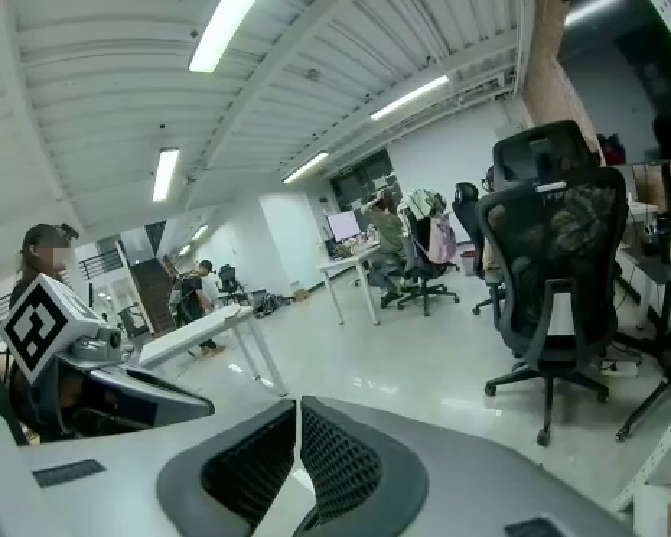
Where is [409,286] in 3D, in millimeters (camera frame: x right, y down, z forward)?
(999, 233, 2930)

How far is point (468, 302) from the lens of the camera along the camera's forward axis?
2115 mm

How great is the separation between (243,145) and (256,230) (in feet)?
6.48

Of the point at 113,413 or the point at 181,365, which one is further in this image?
the point at 181,365

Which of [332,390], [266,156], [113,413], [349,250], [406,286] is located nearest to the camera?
[113,413]

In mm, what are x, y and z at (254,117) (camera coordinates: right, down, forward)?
(-988, -2021, 2476)

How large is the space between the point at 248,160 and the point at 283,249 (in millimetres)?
1878

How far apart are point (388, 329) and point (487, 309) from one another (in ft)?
3.12

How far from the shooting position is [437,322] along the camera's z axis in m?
1.94

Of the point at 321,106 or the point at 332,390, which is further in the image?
the point at 321,106

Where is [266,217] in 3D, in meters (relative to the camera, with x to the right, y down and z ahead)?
(-1.410, -1.085, 4.337)

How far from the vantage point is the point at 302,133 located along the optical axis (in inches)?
134.67

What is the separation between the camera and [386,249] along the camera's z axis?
2.36 metres

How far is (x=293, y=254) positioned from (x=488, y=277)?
407.6 cm

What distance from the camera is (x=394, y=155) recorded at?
467.9 cm

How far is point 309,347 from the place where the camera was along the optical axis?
2.26m

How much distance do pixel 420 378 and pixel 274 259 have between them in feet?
12.62

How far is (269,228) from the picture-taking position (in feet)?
14.30

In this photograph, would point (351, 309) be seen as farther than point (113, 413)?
Yes

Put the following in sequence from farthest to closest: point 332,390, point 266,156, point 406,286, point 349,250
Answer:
point 266,156
point 406,286
point 349,250
point 332,390

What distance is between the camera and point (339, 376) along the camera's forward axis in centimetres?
160.0

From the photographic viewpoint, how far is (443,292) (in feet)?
7.58

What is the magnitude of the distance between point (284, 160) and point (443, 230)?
3.51 meters
